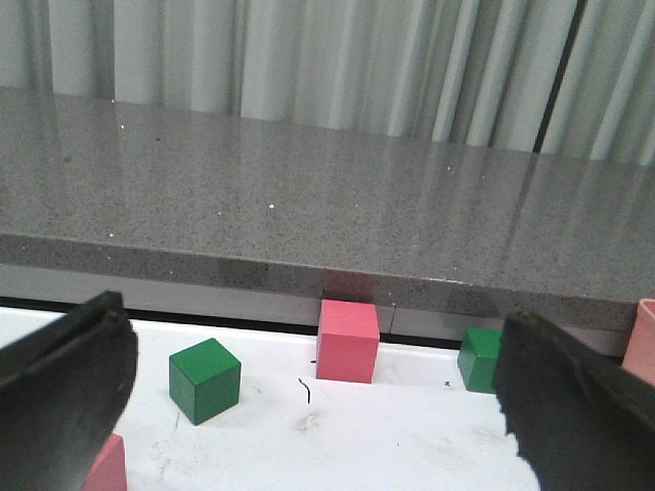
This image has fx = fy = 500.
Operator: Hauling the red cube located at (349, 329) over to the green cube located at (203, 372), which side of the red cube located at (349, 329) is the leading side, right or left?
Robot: Left
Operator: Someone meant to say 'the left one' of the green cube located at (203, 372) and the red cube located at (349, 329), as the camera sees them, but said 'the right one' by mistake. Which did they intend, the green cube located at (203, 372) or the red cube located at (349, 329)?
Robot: The green cube
